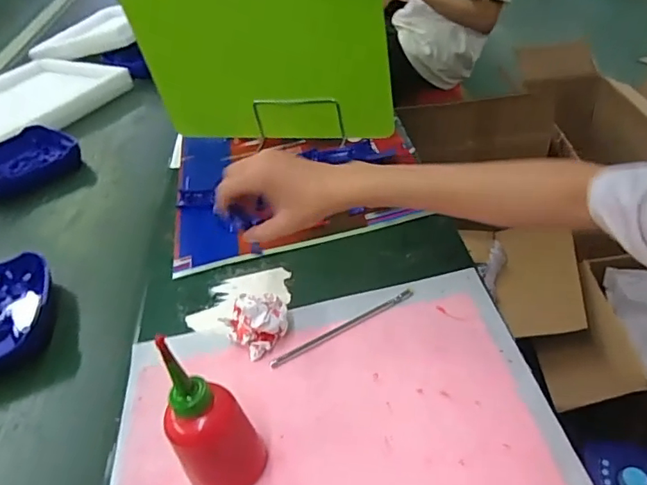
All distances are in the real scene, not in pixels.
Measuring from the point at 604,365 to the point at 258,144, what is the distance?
2.586 feet

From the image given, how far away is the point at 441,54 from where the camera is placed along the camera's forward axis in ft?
5.01

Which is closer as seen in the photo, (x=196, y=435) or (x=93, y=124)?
(x=196, y=435)

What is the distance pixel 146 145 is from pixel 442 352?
28.91 inches

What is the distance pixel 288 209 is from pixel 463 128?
882 millimetres

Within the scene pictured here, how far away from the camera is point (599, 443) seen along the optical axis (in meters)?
0.91

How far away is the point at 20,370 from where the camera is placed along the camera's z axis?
25.69 inches

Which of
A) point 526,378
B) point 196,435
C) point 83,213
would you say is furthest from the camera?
point 83,213

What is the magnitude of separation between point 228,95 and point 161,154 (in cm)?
16.3

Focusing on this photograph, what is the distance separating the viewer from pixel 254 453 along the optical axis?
17.57 inches

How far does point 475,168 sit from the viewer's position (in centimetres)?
48.4

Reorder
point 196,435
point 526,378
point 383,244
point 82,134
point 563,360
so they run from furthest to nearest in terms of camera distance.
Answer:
point 82,134 > point 563,360 > point 383,244 > point 526,378 > point 196,435

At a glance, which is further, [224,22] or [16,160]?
[16,160]

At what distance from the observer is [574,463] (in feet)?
1.34

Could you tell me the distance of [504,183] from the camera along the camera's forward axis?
1.536 ft

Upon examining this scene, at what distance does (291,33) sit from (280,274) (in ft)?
1.52

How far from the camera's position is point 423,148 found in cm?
128.8

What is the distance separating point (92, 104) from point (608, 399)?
49.66 inches

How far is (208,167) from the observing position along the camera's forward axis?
88.1cm

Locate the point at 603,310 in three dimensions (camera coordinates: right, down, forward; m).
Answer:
(0.572, 0.138, 0.991)

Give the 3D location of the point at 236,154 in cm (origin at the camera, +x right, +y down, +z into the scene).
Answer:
(-14.8, -15.2, 91.6)

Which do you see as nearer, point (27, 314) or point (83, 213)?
point (27, 314)

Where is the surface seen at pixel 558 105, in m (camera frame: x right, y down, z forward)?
(0.674, -0.393, 1.409)
